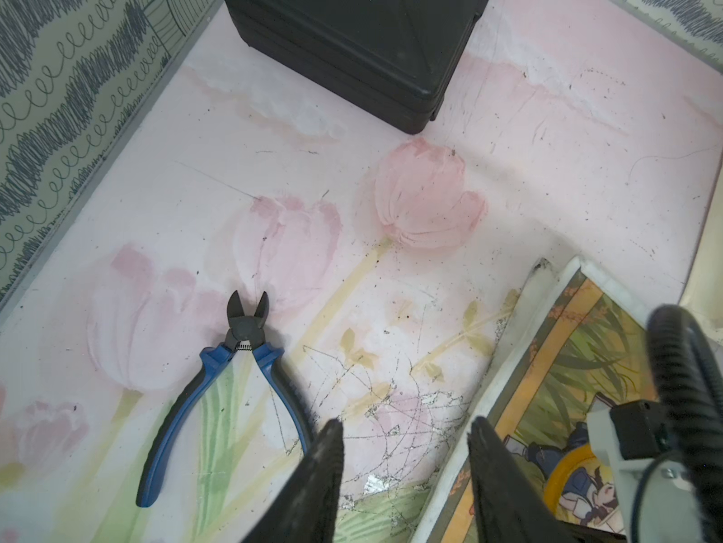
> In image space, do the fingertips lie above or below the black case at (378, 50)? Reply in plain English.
In the image, the fingertips are below the black case at (378, 50).
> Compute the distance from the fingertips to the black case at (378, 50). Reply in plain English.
The black case at (378, 50) is 0.248 metres away.
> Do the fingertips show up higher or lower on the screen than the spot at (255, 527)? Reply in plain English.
In the image, the fingertips appear higher than the spot at (255, 527).
